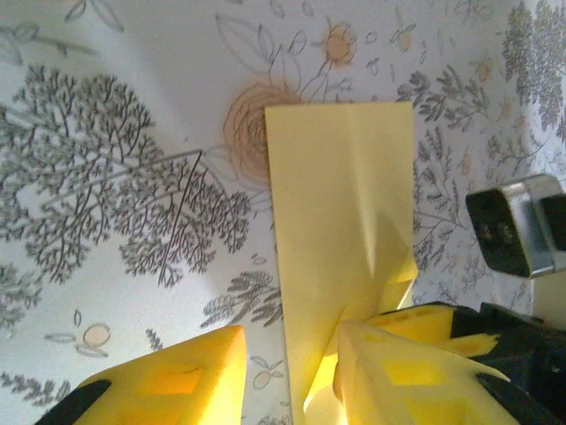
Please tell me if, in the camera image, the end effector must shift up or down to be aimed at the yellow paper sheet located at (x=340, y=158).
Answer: Shift up, then it points at the yellow paper sheet.
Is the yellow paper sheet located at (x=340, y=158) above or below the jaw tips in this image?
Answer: In the image, the yellow paper sheet located at (x=340, y=158) is above the jaw tips.
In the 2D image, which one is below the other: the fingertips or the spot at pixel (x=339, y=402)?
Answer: The spot at pixel (x=339, y=402) appears below the fingertips in the 2D image.
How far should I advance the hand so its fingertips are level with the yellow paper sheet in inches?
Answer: It's 3 inches.
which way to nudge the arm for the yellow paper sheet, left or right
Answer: For the yellow paper sheet, it's right.
